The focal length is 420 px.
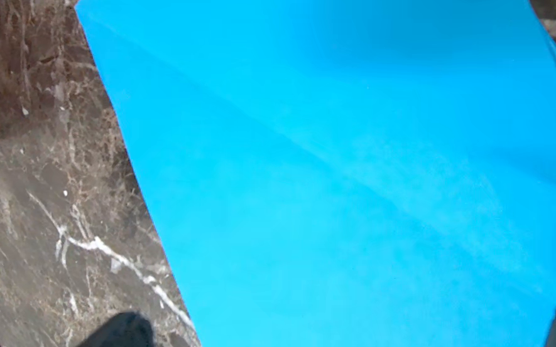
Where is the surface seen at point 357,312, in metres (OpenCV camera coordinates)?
(0.029, 0.044, 0.155)

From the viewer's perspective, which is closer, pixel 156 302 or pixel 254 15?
pixel 254 15

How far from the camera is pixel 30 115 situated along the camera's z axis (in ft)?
0.954

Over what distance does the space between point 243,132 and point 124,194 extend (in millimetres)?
100

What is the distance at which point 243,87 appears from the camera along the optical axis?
161 millimetres

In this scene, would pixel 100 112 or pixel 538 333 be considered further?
pixel 100 112

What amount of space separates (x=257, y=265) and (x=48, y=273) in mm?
213

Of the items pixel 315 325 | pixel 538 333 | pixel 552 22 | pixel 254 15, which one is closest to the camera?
pixel 552 22

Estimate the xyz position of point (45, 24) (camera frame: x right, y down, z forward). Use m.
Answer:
(-0.126, -0.078, 0.247)

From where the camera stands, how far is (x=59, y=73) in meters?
0.252

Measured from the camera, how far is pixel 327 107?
13.8cm

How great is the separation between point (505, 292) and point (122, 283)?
0.213 meters

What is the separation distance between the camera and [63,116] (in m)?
0.261

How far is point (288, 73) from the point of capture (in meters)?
0.145

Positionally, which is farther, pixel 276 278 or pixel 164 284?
pixel 164 284

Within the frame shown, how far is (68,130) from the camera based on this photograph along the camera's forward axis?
26.1 cm

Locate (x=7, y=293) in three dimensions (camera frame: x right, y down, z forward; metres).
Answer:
(-0.214, 0.084, 0.407)

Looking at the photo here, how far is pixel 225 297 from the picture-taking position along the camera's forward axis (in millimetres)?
206

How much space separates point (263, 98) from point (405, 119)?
0.187 ft

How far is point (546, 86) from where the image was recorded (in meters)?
0.092

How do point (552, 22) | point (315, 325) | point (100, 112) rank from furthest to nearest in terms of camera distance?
point (100, 112), point (315, 325), point (552, 22)

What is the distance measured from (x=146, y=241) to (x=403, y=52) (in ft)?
0.562

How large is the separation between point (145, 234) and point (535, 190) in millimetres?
190
